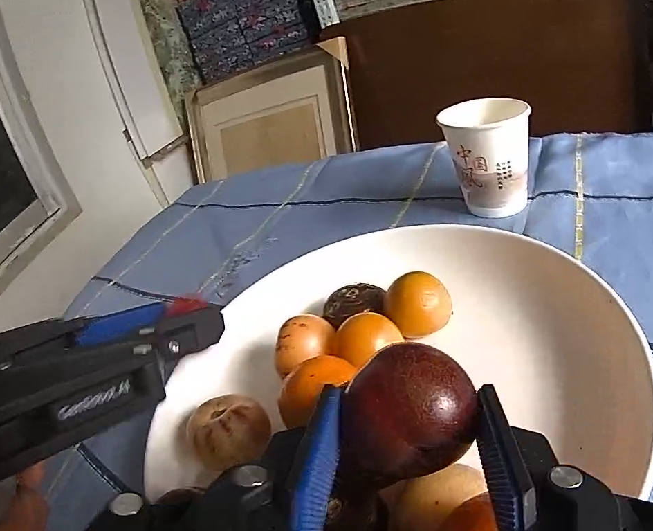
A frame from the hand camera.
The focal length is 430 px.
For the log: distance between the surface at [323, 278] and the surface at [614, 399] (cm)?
About 19.6 centimeters

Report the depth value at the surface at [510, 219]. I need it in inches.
About 12.5 inches

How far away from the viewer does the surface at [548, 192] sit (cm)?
About 32.1 centimeters

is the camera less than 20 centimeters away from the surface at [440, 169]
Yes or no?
No

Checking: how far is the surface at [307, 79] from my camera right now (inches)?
About 46.8 inches

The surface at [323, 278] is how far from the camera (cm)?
About 28.9 centimeters

